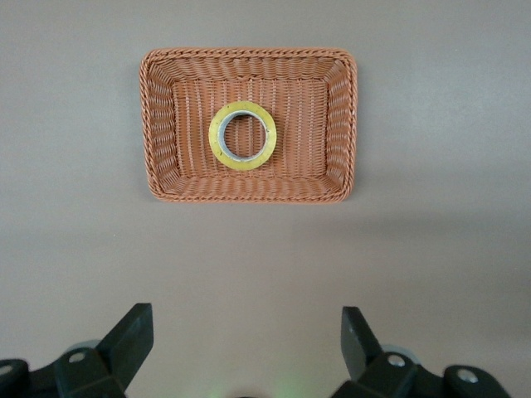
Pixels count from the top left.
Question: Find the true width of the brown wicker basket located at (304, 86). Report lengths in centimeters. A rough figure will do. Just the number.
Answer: 24

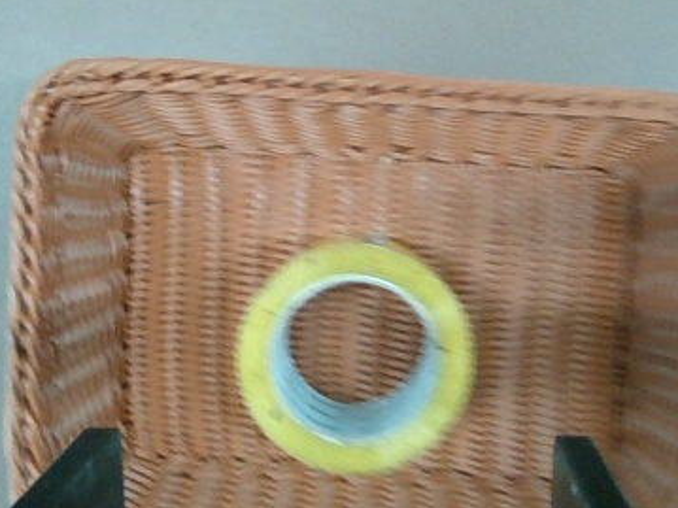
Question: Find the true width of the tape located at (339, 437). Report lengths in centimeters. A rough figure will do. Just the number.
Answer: 11

